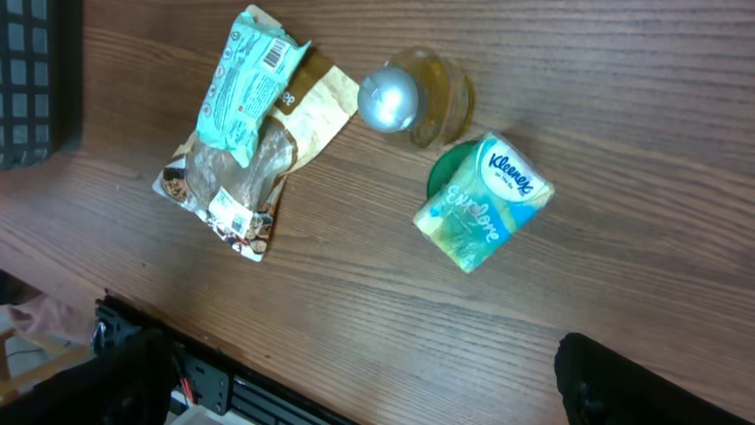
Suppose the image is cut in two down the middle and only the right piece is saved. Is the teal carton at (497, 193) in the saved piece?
yes
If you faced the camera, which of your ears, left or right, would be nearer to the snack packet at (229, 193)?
right
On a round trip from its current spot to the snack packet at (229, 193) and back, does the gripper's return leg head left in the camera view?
no
